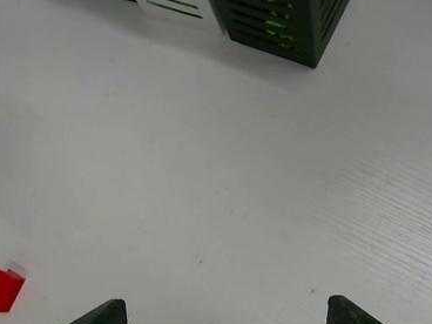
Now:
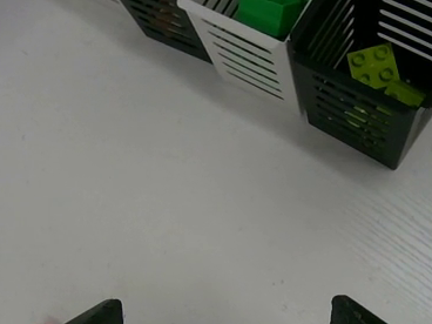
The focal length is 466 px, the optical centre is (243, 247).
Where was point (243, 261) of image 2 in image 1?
[186, 177]
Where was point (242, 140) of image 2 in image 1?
[171, 66]
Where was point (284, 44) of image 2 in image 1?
out of view
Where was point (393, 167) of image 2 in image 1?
[314, 65]
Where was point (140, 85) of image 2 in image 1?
[69, 33]
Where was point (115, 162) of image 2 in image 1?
[55, 108]
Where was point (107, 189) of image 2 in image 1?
[51, 135]
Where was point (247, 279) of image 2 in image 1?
[192, 193]
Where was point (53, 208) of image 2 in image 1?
[1, 162]
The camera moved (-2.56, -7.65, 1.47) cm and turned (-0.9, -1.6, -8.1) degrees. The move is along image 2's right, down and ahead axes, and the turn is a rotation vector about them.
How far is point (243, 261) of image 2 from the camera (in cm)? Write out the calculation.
In image 1: (186, 177)
Lens distortion: small
With the camera's turn undone = (186, 177) rotated by (0.9, 1.6, 8.1) degrees = (210, 163)
Shift in y = 163 - 261 = -98 px
Pixels from centre = 163 - 247 = -84 px
Depth = (focal length * move down - pixels from centre * move ahead) / shift = (466 * (-7.65) - (-84) * 1.47) / (-98) = (-3564.9 - (-123.48)) / (-98) = -3441.42 / (-98) = 35.1 cm
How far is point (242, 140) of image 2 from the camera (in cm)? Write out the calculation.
In image 1: (171, 66)
Lens distortion: small
With the camera's turn undone = (171, 66) rotated by (0.9, 1.6, 8.1) degrees = (211, 51)
Shift in y = 51 - 140 = -89 px
Pixels from centre = 51 - 247 = -196 px
Depth = (focal length * move down - pixels from centre * move ahead) / shift = (466 * (-7.65) - (-196) * 1.47) / (-89) = (-3564.9 - (-288.12)) / (-89) = -3276.78 / (-89) = 36.8 cm
